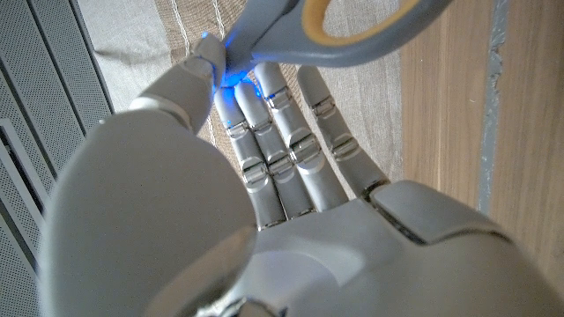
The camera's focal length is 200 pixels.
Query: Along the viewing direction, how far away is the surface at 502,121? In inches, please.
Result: Approximately 7.5 in.
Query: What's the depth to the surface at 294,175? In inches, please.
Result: Approximately 4.6 in.
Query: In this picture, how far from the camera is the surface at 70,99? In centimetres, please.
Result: Approximately 108.1 cm.
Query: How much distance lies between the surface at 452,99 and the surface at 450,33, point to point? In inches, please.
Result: Approximately 3.0 in.
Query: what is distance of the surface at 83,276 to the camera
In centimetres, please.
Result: Approximately 3.3 cm.
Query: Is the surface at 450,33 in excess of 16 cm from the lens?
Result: Yes.
